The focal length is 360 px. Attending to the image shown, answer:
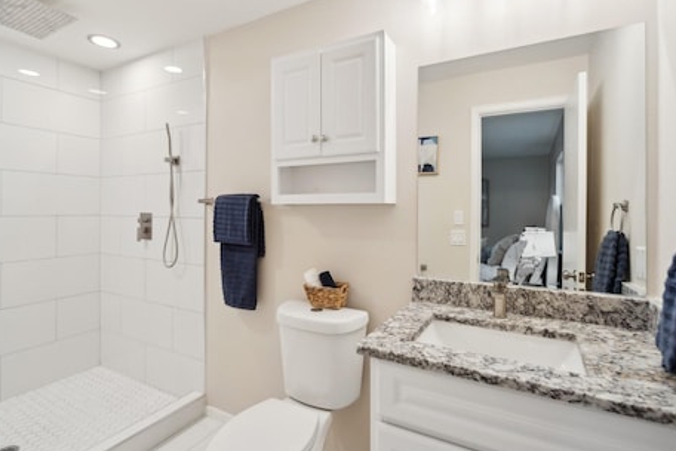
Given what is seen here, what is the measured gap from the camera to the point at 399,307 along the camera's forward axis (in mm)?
1518

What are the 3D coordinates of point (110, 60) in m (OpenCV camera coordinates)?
(-1.51, -1.10, 2.30)

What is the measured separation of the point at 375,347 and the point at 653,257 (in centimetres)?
91

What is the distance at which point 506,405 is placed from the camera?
2.85 feet

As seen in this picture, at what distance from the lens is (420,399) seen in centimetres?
98

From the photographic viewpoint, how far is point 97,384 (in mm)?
2361

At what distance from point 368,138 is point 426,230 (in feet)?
1.44

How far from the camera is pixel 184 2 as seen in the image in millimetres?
1671

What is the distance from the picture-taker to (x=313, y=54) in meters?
1.46

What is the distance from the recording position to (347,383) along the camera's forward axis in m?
1.49

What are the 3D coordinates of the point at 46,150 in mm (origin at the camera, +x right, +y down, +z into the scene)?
(-1864, -486, 2251)

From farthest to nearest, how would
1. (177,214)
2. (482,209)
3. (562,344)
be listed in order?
(177,214), (482,209), (562,344)

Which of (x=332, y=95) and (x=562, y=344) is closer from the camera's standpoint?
(x=562, y=344)

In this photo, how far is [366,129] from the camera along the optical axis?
138cm

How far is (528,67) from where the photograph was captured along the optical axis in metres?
1.24

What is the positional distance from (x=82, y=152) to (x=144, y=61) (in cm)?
77

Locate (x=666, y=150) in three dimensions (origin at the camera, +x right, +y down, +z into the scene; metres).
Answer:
(0.97, -0.22, 1.04)

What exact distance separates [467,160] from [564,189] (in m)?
0.34

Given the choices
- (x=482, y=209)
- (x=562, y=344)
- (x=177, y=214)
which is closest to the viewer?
(x=562, y=344)

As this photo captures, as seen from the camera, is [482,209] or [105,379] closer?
[482,209]

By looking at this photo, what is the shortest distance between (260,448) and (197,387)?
3.67 feet

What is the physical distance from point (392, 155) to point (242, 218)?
81cm

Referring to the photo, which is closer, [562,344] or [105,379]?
[562,344]
